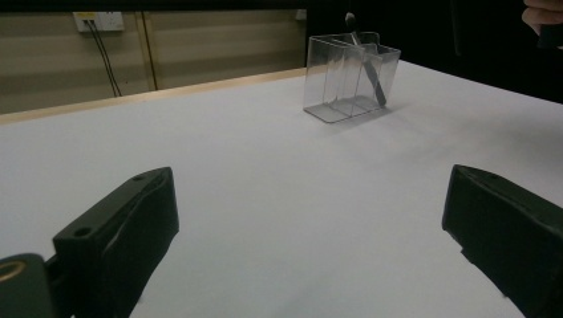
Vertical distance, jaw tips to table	10.0 centimetres
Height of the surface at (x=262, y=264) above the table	0.0 centimetres
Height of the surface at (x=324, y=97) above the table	3.3 centimetres
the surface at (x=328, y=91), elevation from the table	4.3 centimetres
